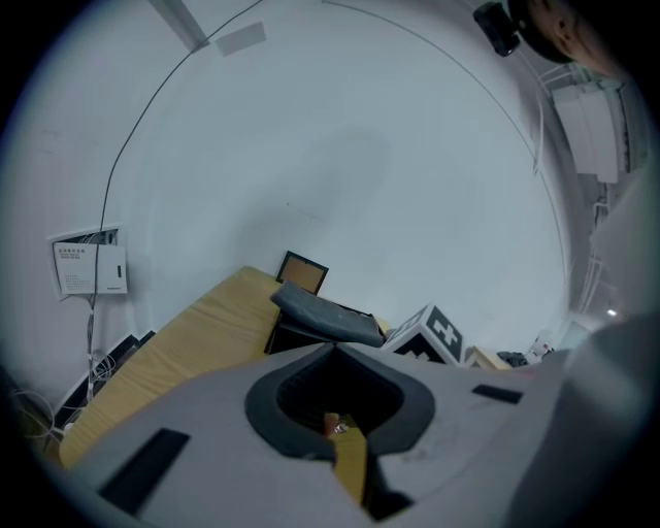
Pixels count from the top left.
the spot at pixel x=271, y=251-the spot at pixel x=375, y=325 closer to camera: The spot at pixel x=375, y=325
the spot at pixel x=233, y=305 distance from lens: 308 millimeters
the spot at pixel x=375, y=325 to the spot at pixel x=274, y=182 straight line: 503 millimeters
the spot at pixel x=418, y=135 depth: 430 millimeters
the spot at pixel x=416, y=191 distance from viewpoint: 485 millimeters
